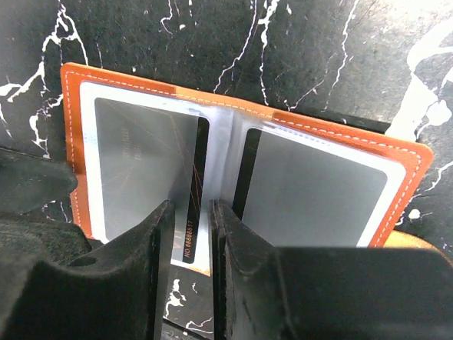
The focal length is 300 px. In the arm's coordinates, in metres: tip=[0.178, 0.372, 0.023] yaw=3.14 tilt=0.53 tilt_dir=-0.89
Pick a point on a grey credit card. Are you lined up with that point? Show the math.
Grey credit card: pixel (140, 168)
Going straight down, the gripper lands at: (191, 204)
Error right in the image ≈ -0.025 m
Error up in the image ≈ 0.017 m
Image right, in the arm's axes = (cos(yaw), sin(yaw)) = (cos(3.14), sin(3.14)) = (-1.000, 0.002)
Image up, in the arm's axes = (-sin(yaw), cos(yaw)) = (-0.002, -1.000)
Move = error right · image right + error up · image up = -0.025 · (-1.000, 0.002) + 0.017 · (-0.002, -1.000) = (0.025, -0.017) m
New position = tip + move = (0.178, 0.372) + (0.025, -0.017) = (0.203, 0.355) m
Length of the move = √(0.025² + (-0.017)²) = 0.030 m
Lined up (within 0.02 m)? 0.030 ≥ 0.02, so no
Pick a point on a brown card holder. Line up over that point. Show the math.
Brown card holder: pixel (73, 145)
Going straight down, the gripper lands at: (191, 204)
Error right in the image ≈ -0.064 m
Error up in the image ≈ 0.023 m
Image right, in the arm's axes = (cos(yaw), sin(yaw)) = (cos(3.14), sin(3.14)) = (-1.000, 0.002)
Image up, in the arm's axes = (-sin(yaw), cos(yaw)) = (-0.002, -1.000)
Move = error right · image right + error up · image up = -0.064 · (-1.000, 0.002) + 0.023 · (-0.002, -1.000) = (0.064, -0.023) m
New position = tip + move = (0.178, 0.372) + (0.064, -0.023) = (0.242, 0.349) m
Length of the move = √(0.064² + (-0.023)²) = 0.068 m
Lined up to begin with (within 0.02 m)? 0.068 ≥ 0.02, so no
